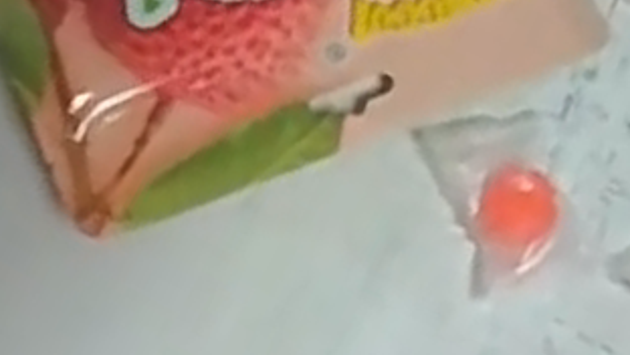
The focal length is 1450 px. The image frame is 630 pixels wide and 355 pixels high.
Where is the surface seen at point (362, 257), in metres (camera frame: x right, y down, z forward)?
(0.013, 0.021, 0.385)

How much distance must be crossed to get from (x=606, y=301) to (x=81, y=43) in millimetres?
153

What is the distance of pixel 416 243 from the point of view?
38.6 cm

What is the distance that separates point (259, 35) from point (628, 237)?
0.11m

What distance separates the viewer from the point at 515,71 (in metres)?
0.40

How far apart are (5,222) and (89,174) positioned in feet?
0.12

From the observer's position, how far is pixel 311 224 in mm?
386

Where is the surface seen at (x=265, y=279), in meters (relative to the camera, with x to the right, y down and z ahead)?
(-0.013, 0.027, 0.383)

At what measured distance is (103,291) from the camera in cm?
38.3

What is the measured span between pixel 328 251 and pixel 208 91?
0.05 meters

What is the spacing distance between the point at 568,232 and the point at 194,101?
105mm

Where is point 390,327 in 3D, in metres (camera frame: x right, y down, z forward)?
(0.020, 0.040, 0.382)

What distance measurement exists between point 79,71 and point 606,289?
0.488 feet

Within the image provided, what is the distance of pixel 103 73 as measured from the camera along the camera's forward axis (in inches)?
14.62

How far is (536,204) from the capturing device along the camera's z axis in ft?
1.23

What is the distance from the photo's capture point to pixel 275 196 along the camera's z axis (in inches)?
15.22

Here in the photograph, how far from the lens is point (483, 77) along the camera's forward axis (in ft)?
1.30

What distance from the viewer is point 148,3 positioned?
1.243ft
